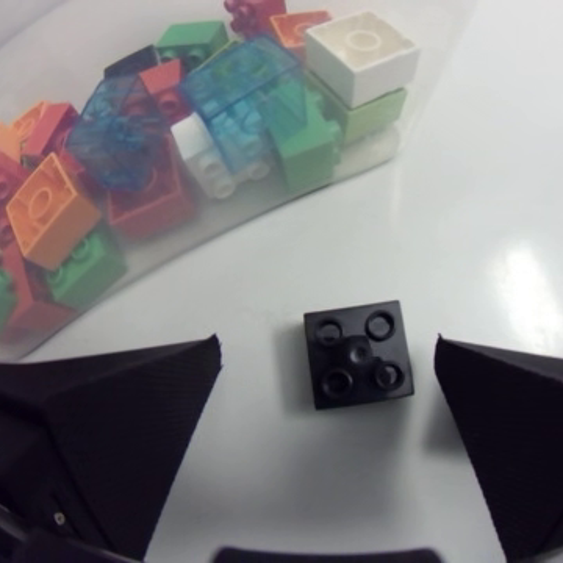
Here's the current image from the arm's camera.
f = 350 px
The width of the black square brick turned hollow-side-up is 3.1 cm.
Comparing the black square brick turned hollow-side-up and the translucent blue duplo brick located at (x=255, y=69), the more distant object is the black square brick turned hollow-side-up.
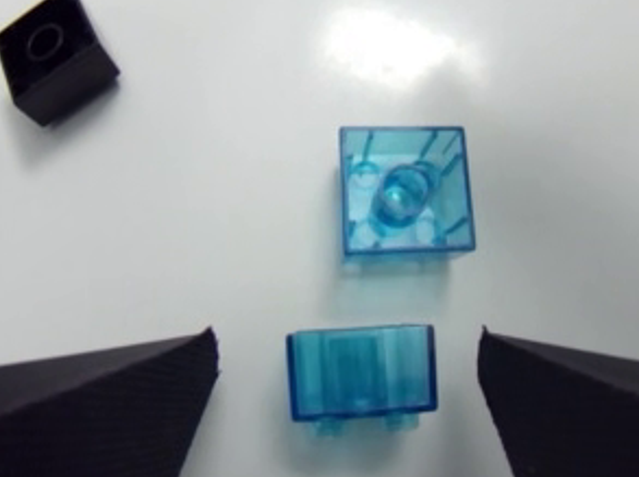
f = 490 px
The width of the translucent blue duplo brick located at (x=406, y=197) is 3.1 cm.
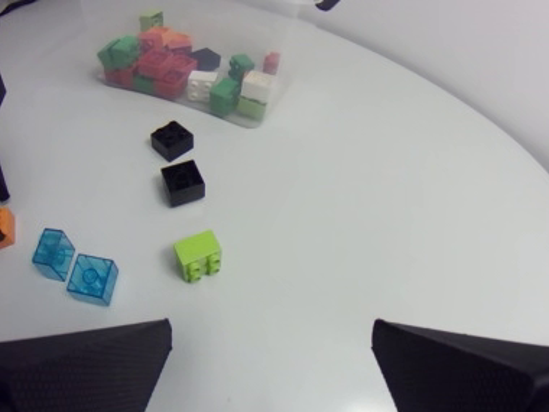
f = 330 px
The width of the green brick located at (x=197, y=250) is 3.3 cm.
